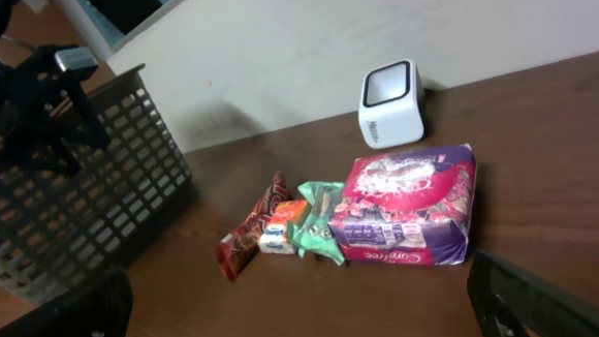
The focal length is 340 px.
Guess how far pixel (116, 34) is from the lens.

37.6 in.

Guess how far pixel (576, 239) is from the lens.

10.4 in.

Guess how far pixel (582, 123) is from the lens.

14.2 in.

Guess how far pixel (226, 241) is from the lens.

16.5 in.

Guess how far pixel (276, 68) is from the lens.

28.1 in.

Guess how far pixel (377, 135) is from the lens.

19.6 in.

